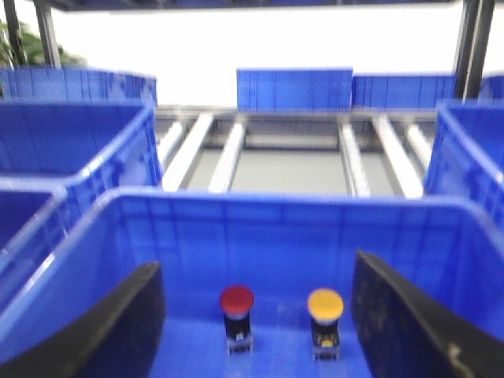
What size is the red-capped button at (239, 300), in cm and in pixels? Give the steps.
Actual span ~ 3.7 cm
Edges: (220, 300), (253, 300)
Apparent span = 253 - 220 = 33 px
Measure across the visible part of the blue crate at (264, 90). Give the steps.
Actual span ~ 41.6 cm
Edges: (238, 90), (350, 90)
Apparent span = 350 - 238 = 112 px
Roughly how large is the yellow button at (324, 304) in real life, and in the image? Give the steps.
Actual span ~ 3.7 cm
Edges: (308, 304), (342, 304)
Apparent span = 342 - 308 = 34 px
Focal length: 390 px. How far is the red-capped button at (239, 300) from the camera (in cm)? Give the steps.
Depth = focal length * actual span / apparent span = 390 * 3.7 / 33 = 43.7 cm
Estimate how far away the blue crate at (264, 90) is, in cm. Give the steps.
Depth = focal length * actual span / apparent span = 390 * 41.6 / 112 = 144.9 cm
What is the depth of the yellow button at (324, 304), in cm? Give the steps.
Depth = focal length * actual span / apparent span = 390 * 3.7 / 34 = 42.4 cm
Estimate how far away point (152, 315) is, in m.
0.103
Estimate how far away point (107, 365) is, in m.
0.076
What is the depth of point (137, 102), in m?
0.768
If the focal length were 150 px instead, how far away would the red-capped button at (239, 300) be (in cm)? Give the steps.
Depth = focal length * actual span / apparent span = 150 * 3.7 / 33 = 16.8 cm
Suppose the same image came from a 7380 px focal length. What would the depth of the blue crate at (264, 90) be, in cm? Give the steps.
Depth = focal length * actual span / apparent span = 7380 * 41.6 / 112 = 2741.1 cm
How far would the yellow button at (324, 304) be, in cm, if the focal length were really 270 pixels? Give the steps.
Depth = focal length * actual span / apparent span = 270 * 3.7 / 34 = 29.4 cm
